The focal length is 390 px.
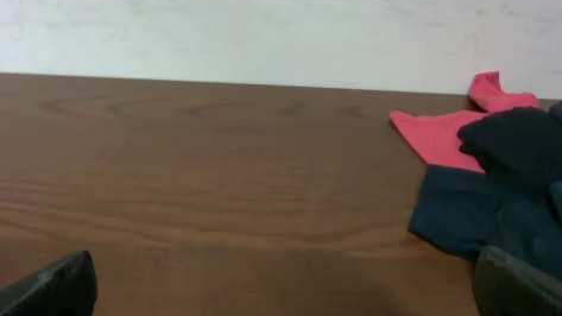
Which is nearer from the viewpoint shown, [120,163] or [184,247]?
[184,247]

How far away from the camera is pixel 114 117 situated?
505mm

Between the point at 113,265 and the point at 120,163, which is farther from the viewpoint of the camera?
the point at 120,163

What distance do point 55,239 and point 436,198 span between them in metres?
0.344

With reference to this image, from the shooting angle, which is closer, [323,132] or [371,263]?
[371,263]

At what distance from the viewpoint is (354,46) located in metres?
0.574

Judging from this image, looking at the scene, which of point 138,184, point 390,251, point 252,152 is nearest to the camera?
point 390,251

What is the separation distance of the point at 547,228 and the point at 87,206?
40.2 cm

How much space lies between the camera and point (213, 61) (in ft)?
1.940

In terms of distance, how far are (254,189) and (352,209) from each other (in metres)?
0.099

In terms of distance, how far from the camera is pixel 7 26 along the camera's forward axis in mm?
570

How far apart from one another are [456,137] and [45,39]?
61.2 cm

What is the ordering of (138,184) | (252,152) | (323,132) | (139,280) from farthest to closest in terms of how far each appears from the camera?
(323,132), (252,152), (138,184), (139,280)

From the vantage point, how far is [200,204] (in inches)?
14.58

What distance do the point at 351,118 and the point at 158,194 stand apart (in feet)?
0.918

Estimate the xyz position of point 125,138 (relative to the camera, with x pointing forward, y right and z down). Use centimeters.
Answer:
(46.2, -18.7, -2.4)

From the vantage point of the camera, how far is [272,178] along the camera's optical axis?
1.345ft

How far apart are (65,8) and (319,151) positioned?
1.409ft

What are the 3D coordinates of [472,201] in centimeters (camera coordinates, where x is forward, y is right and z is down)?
(36.2, 18.0, 4.0)

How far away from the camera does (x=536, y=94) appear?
0.605 metres

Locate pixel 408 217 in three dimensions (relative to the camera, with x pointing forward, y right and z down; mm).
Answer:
(370, 121, 57)

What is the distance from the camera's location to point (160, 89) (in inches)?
22.91

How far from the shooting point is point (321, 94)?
59.2cm
